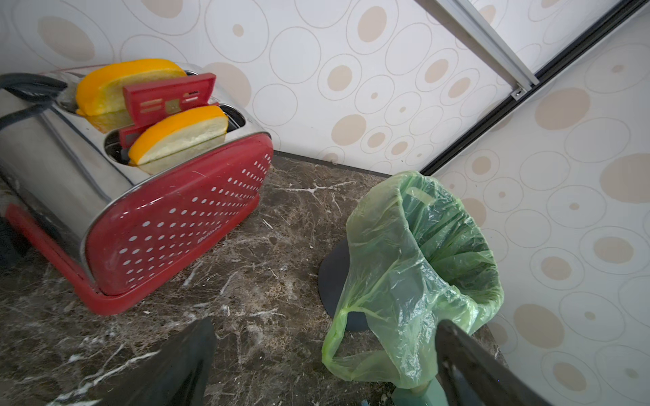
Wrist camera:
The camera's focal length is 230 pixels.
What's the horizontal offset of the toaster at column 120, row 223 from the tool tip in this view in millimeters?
Left by 168 mm

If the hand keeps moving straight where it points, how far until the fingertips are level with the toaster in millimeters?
Approximately 99 mm

